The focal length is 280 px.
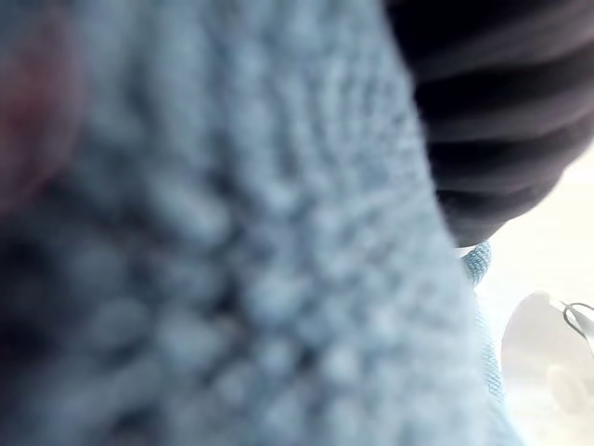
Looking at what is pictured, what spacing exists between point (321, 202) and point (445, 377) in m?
0.030

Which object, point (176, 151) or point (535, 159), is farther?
point (535, 159)

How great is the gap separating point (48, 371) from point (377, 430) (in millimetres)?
36

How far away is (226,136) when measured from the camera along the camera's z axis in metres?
0.038

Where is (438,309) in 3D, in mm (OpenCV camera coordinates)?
(21, 12, 43)

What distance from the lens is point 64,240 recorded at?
28 mm

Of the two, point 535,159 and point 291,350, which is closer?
point 291,350

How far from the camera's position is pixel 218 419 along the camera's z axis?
2.9cm

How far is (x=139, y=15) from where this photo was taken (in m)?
0.047

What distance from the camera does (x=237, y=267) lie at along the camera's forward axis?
34mm

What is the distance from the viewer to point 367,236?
0.137ft

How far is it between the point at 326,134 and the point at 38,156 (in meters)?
0.044

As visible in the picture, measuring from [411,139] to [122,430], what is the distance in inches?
2.24

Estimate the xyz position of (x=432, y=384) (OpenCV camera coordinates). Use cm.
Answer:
(1.7, 2.1, 3.8)

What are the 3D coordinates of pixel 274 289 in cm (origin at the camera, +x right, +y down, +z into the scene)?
(-0.4, 0.7, 3.6)

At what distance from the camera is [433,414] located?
3.7 cm

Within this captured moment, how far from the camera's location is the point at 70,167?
0.032 m

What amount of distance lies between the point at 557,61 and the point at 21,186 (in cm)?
7.7

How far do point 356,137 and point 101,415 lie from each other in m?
0.046

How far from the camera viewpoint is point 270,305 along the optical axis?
0.113 feet

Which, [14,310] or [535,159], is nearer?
[14,310]
